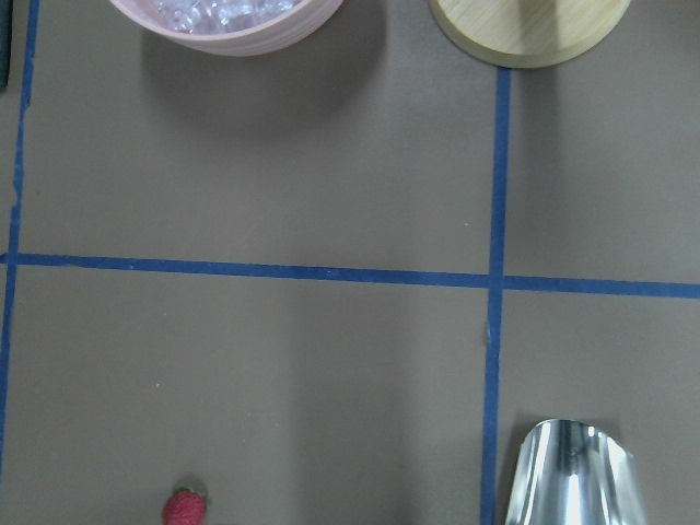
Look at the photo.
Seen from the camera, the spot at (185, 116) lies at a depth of 0.41 m.
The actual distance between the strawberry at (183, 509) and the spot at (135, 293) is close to 0.17 m.
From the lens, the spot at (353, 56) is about 0.39 m away.
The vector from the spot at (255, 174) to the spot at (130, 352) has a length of 0.18 m.
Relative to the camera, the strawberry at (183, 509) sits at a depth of 0.38 m.
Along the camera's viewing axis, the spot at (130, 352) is 0.41 m out.
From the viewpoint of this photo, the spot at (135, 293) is 0.41 m away.
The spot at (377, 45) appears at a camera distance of 0.39 m.
